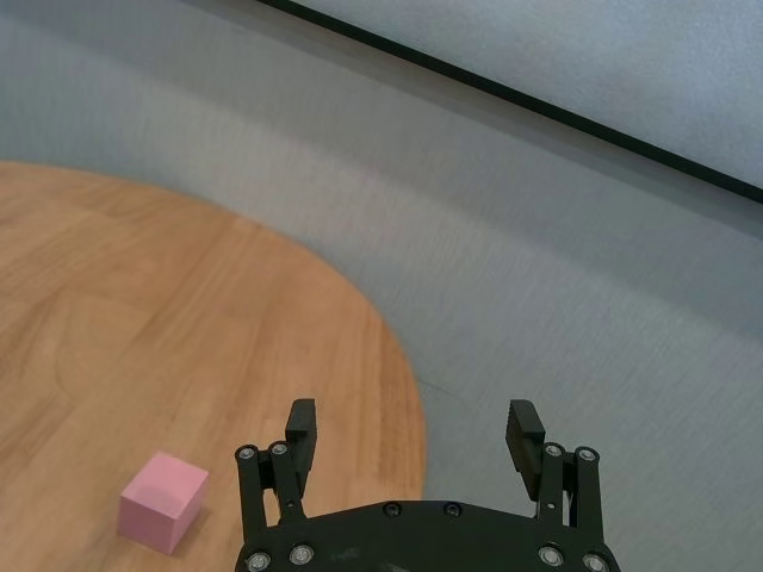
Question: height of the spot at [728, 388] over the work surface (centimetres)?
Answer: 5.1

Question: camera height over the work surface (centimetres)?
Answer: 25.2

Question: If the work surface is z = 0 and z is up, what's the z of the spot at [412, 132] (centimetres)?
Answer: 17.3

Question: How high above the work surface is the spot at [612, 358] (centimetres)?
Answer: 2.6

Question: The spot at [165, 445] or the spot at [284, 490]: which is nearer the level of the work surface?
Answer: spot at [165, 445]

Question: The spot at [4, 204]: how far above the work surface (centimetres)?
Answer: 0.0

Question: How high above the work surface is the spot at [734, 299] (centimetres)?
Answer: 14.3

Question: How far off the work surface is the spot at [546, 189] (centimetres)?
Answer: 17.2

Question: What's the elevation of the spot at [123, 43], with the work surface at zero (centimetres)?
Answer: 14.5

